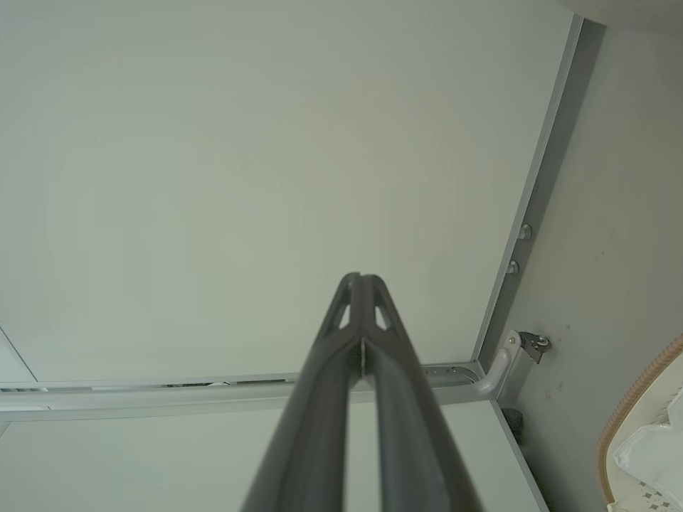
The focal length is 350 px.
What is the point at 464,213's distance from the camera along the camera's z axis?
2.368 ft

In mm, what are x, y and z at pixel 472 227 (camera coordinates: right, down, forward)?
(280, -61, 740)

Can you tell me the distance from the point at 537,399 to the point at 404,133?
2.204 ft

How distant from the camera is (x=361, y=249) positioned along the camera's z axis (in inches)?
29.61

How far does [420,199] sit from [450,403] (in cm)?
49.6

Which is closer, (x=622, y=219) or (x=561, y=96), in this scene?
(x=622, y=219)

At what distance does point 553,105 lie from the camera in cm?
61.1

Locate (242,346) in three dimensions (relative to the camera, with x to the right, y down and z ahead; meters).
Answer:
(-0.245, 0.225, 0.868)

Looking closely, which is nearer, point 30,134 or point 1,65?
point 1,65

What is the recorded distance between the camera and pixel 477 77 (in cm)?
58.2

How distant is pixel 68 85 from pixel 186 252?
13.24 inches

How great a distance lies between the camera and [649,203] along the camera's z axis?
1.628 feet

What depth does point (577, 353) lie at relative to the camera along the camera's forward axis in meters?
0.658

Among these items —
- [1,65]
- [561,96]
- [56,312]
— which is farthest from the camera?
[56,312]

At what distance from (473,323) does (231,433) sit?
2.078 ft

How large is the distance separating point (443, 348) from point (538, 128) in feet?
1.918

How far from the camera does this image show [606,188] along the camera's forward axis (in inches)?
22.79

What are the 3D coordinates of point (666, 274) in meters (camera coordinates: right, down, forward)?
(0.465, 0.027, 0.472)

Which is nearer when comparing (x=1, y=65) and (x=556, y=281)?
(x=1, y=65)

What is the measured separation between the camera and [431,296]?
83.6 centimetres

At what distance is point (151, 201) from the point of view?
653 millimetres

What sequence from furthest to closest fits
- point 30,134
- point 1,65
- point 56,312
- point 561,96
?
point 56,312
point 561,96
point 30,134
point 1,65

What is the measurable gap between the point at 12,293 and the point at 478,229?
0.994 metres
